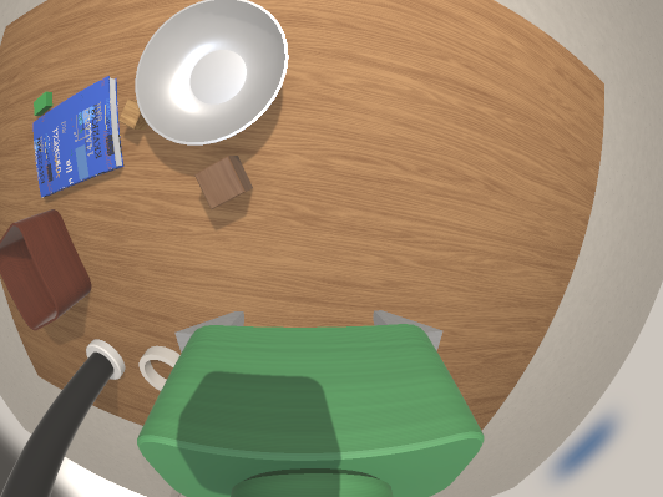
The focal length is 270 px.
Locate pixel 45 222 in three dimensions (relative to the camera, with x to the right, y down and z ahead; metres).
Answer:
(-0.435, -0.042, 0.250)

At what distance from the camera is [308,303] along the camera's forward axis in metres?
0.365

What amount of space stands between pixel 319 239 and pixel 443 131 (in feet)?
0.689

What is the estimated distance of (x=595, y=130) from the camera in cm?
30.8

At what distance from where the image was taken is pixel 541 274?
38.9cm

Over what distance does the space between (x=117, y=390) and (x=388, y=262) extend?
61.6 centimetres

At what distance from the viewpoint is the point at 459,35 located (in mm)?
260

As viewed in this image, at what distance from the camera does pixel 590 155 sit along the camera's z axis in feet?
1.062

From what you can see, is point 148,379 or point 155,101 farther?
point 148,379

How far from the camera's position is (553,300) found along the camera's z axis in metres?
0.414

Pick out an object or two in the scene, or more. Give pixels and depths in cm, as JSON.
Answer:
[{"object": "book", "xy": [79, 138], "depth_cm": 24.1}, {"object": "block", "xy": [223, 181], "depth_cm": 26.3}, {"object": "bowl", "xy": [211, 70], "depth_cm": 25.4}, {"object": "cube", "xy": [132, 116], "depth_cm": 23.7}, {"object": "bin", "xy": [50, 263], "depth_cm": 24.7}]

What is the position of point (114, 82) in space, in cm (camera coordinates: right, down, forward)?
(-28.9, -22.7, 23.6)

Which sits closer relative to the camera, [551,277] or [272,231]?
[272,231]

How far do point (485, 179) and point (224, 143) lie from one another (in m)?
0.341

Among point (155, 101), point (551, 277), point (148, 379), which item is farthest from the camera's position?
point (551, 277)

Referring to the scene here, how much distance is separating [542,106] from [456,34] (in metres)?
0.176

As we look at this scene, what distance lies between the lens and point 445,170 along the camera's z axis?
12.60 inches

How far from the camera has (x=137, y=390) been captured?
1.340ft
